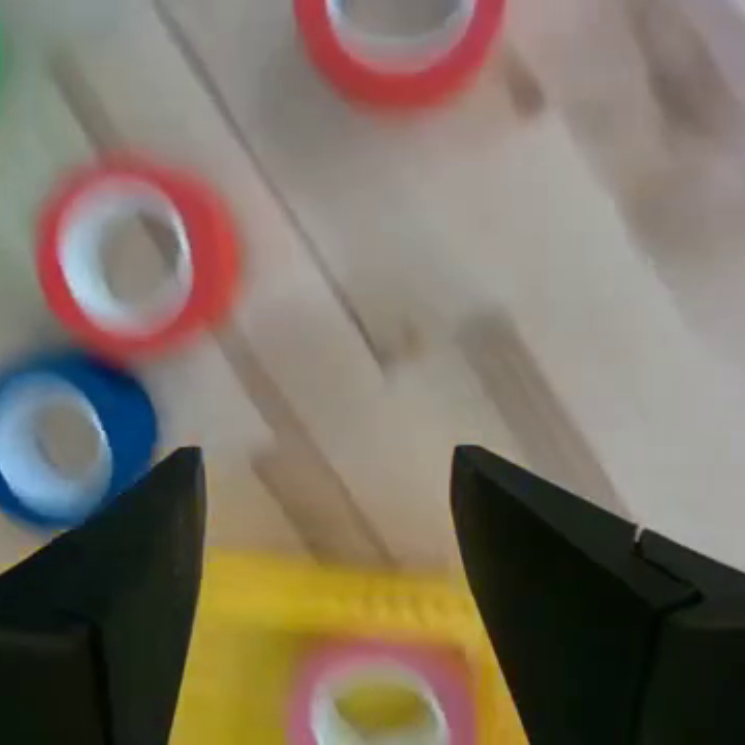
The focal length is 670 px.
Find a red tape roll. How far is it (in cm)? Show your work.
Position in the image: (114, 189)
Endpoints: (102, 162), (171, 346)
Apparent size = √((171 - 102)² + (346 - 162)²) = 197 px
Real size ≈ 6.2 cm
Distance = focal length · real size / apparent size = 670 · 6.2 / 197 = 21.1 cm
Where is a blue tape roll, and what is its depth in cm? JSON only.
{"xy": [50, 497], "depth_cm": 22.9}
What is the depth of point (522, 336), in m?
0.21
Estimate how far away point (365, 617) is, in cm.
22.3
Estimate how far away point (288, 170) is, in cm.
22.2
